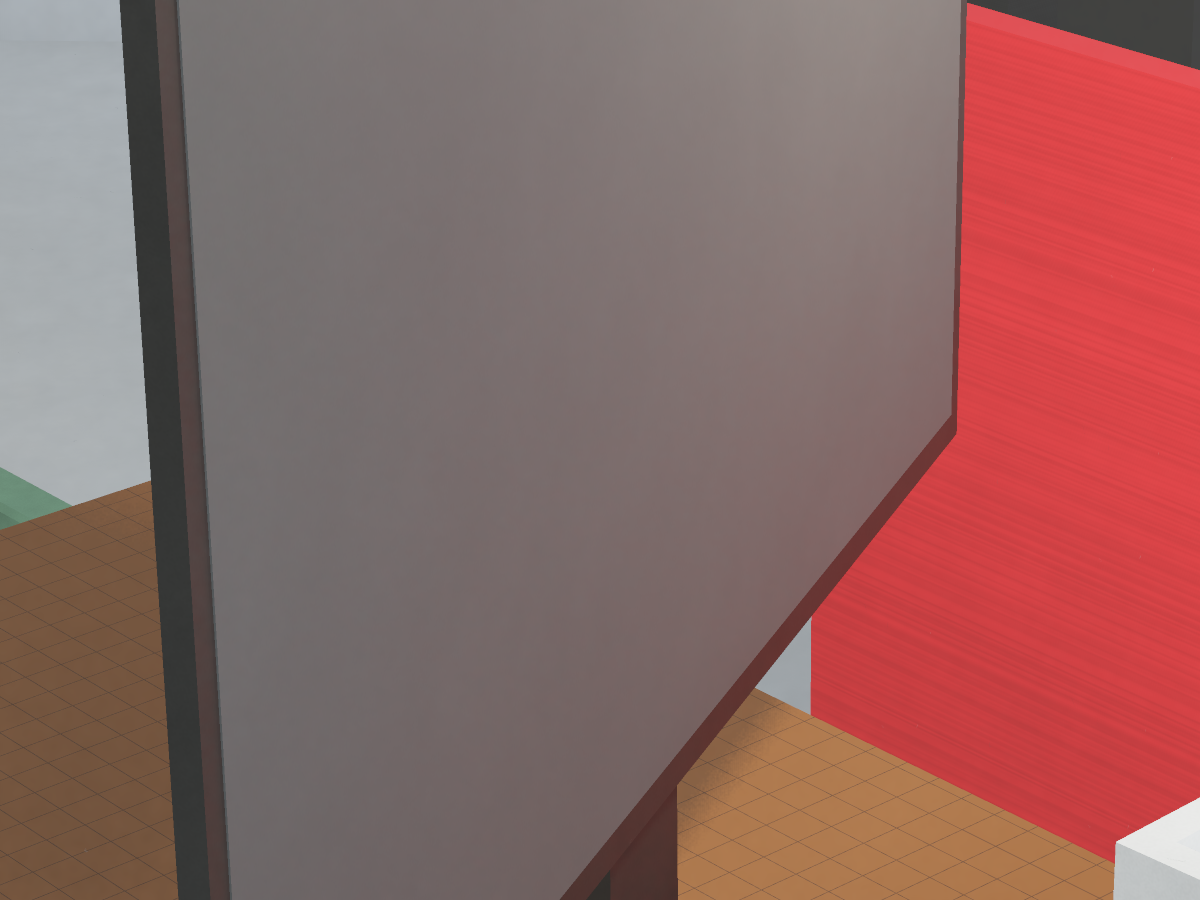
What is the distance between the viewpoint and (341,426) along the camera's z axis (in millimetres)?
878

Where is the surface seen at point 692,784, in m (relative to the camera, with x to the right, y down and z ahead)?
(0.033, 0.121, 1.395)

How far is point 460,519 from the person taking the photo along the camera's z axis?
0.952 metres

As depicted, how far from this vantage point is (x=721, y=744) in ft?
4.670

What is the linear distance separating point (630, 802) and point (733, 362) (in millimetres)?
134

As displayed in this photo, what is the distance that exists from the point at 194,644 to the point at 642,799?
1.016 feet

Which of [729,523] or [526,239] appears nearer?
[526,239]

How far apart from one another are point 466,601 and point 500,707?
43mm

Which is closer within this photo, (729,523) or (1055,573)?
(729,523)

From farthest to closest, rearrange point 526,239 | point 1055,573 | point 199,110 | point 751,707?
point 1055,573, point 751,707, point 526,239, point 199,110

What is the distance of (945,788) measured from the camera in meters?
1.390

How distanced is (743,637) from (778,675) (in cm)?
184.5

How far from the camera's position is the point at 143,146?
2.562ft

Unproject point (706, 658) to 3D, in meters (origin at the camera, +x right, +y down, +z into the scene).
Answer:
(0.032, 0.062, 1.146)

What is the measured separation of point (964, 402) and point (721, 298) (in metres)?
0.749

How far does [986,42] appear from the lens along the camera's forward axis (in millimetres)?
1773

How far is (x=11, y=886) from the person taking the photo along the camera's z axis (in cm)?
133.4

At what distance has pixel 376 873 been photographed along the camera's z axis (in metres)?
0.932

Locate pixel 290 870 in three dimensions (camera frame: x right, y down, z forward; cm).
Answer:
(-7.1, 9.6, 88.4)

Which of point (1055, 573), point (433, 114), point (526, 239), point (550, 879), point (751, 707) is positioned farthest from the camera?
point (1055, 573)

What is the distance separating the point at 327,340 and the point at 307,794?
0.350 feet

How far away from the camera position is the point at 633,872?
1141mm

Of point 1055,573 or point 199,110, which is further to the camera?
point 1055,573
